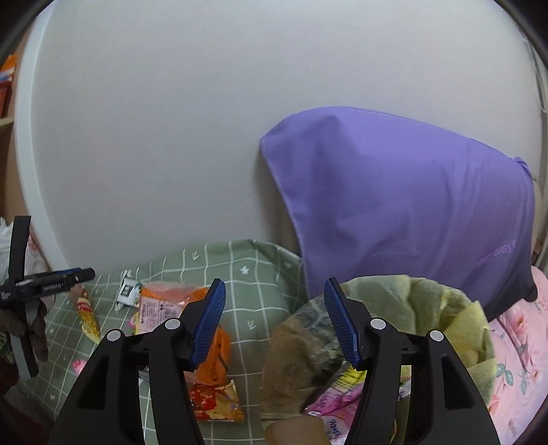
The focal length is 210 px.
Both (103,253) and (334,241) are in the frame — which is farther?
(103,253)

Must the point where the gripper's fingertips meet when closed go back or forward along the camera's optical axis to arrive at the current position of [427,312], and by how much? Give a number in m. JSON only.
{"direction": "forward", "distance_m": 0.037}

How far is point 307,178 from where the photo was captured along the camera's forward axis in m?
0.301

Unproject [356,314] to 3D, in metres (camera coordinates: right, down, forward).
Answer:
(0.035, 0.036, 0.081)

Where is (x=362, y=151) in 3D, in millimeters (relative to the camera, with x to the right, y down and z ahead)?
(122, -109, 261)

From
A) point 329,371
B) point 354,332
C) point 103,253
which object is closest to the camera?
point 354,332

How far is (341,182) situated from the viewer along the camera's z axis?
0.275 meters

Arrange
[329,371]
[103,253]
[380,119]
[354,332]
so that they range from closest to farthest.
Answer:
1. [354,332]
2. [329,371]
3. [380,119]
4. [103,253]

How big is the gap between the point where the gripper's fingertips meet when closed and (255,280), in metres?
0.224

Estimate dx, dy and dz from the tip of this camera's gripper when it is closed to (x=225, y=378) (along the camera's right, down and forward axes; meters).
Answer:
(-0.061, 0.146, 0.080)

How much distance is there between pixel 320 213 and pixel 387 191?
10.2 centimetres

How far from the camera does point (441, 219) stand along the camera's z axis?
0.824 ft

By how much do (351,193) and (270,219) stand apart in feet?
0.563

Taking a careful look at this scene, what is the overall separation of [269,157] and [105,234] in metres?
0.393

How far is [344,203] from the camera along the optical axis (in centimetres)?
27.6

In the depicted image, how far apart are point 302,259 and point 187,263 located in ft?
0.677

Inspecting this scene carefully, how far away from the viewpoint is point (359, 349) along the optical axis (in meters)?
0.063

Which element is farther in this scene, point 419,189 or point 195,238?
point 195,238

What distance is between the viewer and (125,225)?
0.364m

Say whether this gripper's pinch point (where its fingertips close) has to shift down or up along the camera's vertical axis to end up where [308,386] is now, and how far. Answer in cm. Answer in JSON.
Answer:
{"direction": "down", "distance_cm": 10.9}

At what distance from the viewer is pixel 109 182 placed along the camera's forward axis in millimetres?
318

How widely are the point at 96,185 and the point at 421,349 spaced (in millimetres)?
510

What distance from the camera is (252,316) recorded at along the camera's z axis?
11.63 inches

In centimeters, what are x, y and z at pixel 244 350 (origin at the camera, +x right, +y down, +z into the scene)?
(-4.1, 16.6, 25.7)

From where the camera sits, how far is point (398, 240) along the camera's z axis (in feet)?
0.856

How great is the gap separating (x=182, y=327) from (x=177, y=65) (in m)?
0.377

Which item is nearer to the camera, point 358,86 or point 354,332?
point 354,332
